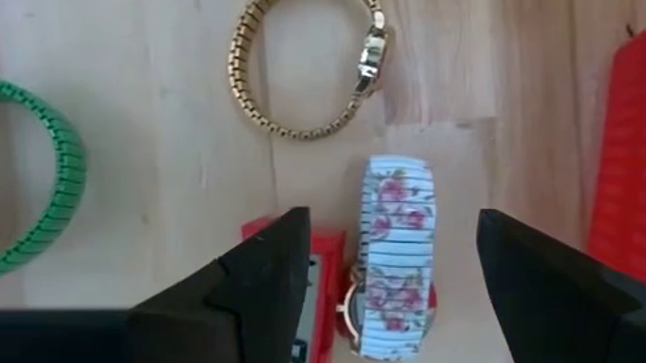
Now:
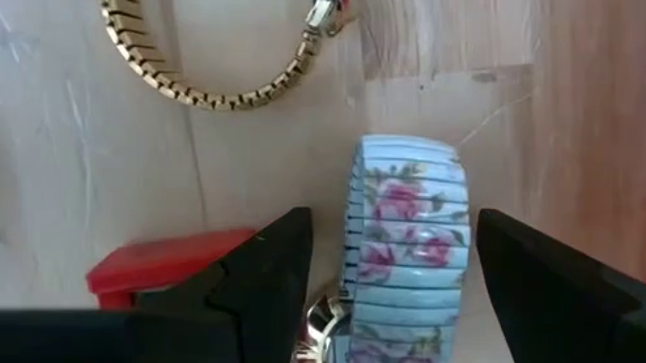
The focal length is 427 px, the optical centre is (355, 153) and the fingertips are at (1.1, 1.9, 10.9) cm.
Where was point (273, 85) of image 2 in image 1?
[332, 125]
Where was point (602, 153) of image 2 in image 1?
[544, 177]
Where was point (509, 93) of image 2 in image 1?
[480, 136]
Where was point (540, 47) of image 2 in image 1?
[501, 108]
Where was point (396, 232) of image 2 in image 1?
[391, 208]
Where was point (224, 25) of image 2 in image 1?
[299, 87]
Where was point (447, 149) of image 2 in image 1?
[422, 161]
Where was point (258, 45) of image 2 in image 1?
[319, 100]
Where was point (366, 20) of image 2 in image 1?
[388, 88]
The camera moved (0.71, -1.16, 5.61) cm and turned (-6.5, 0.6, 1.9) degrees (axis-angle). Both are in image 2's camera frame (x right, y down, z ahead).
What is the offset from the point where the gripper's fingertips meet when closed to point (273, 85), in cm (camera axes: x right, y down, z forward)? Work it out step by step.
Same point in image 1: (332, 125)
Lens distortion: small
With the camera's turn undone = (332, 125) rotated by (6.5, -0.6, -1.9) degrees = (325, 77)
Disparity in x = 325 - 273 = 52 px
Pixels from centre = 325 - 355 = -30 px
Depth = (focal length * move right - pixels from centre * move ahead) / disparity = (427 * 0.71 - (-30) * 5.61) / 52 = (303.17 - (-168.3)) / 52 = 471.47 / 52 = 9.1 cm
Right of the camera = (x - centre x) * depth / focal length = (273 - 355) * 9.1 / 427 = -1.7 cm
Down from the camera = (y - centre y) * depth / focal length = (85 - 153) * 9.1 / 427 = -1.4 cm
Offset = (right, down, depth) - fingertips = (-1.7, -1.4, 9.1) - (1.1, 1.9, 10.9) = (-2.8, -3.3, -1.8) cm
Would closing now pinch that exact spot? no
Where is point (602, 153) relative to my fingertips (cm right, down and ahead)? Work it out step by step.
Same point in image 1: (544, 177)
Lens distortion: small
With the camera's turn undone = (544, 177) rotated by (6.5, -0.6, -1.9) degrees = (539, 122)
Disparity in x = 539 - 602 = -63 px
Pixels from centre = 539 - 355 = 184 px
Depth = (focal length * move right - pixels from centre * move ahead) / disparity = (427 * 0.71 - 184 * 5.61) / (-63) = (303.17 - 1032.24) / (-63) = -729.07 / (-63) = 11.6 cm
Right of the camera = (x - centre x) * depth / focal length = (602 - 355) * 11.6 / 427 = 6.7 cm
Down from the camera = (y - centre y) * depth / focal length = (153 - 153) * 11.6 / 427 = 0.0 cm
Offset = (right, down, depth) - fingertips = (6.7, 0.0, 11.6) - (1.1, 1.9, 10.9) = (5.6, -1.9, 0.7) cm
Would closing now pinch that exact spot? no
